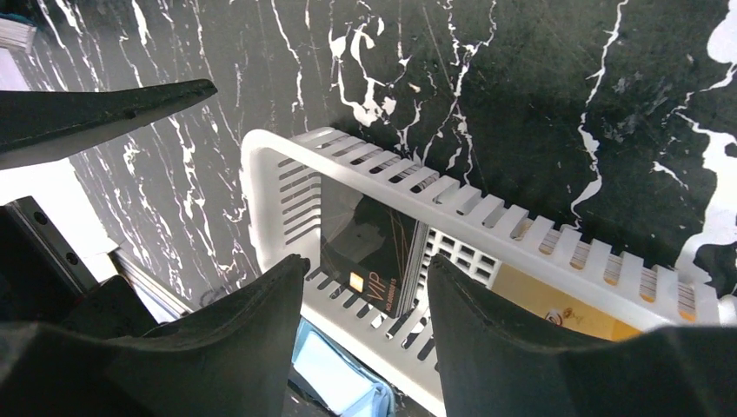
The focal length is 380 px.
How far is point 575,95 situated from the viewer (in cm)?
11.6

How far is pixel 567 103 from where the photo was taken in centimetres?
11.8

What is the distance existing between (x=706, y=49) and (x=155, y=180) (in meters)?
0.41

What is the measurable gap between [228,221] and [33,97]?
0.21 meters

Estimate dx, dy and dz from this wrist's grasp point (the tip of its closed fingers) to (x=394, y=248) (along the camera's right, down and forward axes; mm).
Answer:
(13, -2, 26)

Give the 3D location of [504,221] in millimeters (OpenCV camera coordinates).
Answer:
(45, 3, 125)

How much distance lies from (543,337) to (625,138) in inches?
3.06

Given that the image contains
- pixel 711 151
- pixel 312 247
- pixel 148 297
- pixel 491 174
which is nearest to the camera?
pixel 711 151

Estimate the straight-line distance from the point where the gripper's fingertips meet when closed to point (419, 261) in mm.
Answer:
42

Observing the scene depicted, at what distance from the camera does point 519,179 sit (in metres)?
0.14

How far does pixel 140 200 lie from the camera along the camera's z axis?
17.06 inches

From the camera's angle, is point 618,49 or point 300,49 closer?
point 618,49

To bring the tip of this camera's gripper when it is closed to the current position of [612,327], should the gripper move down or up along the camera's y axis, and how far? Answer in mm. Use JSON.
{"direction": "down", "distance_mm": 18}

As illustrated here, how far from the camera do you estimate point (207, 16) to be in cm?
20.6

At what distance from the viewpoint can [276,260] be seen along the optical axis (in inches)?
8.42

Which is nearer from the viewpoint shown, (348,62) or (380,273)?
(348,62)

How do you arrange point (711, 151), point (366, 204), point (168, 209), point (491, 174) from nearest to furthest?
point (711, 151)
point (491, 174)
point (366, 204)
point (168, 209)

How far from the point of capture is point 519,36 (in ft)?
0.39

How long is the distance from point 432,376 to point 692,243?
0.381ft

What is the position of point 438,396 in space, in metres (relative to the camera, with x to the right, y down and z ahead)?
(0.032, 0.084, 0.171)

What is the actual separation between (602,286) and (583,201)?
4.2cm

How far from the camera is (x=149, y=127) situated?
0.32 metres

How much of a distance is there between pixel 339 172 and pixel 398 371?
0.338 feet

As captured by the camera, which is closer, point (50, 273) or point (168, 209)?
point (50, 273)

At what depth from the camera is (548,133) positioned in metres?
0.13

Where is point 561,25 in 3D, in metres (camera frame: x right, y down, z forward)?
(0.057, -0.055, 0.110)

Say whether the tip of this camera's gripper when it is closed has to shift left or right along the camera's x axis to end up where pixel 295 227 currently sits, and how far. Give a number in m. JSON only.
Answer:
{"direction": "left", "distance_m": 0.040}
